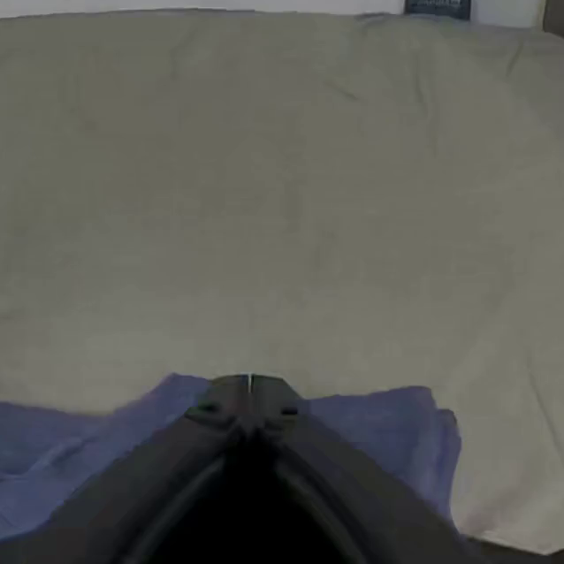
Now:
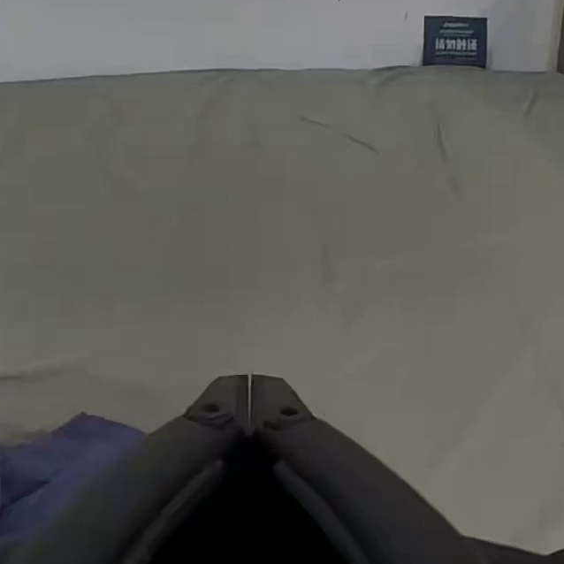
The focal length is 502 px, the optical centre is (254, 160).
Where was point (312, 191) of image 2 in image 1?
[285, 137]
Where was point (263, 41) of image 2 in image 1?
out of view
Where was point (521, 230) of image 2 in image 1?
[499, 188]
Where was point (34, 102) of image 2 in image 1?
[5, 41]
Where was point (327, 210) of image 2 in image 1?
[300, 158]
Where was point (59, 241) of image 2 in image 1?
[22, 185]
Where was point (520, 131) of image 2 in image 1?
[502, 86]
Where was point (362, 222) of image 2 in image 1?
[336, 171]
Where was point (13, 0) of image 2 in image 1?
out of view
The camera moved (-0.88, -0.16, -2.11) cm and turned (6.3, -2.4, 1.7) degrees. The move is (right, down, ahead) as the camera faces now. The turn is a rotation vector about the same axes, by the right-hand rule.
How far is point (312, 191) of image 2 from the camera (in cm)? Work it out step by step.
Same point in image 1: (285, 137)
Lens distortion: small
Without the rotation = (285, 137) rotated by (-6.3, 2.4, -1.7) degrees = (306, 191)
Disparity in x = 306 - 312 = -6 px, too small to triangulate
Depth by eye ≈ 60.3 cm
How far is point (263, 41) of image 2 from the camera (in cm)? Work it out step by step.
Same point in image 1: out of view, so can't triangulate
Depth by eye ≈ 122.9 cm
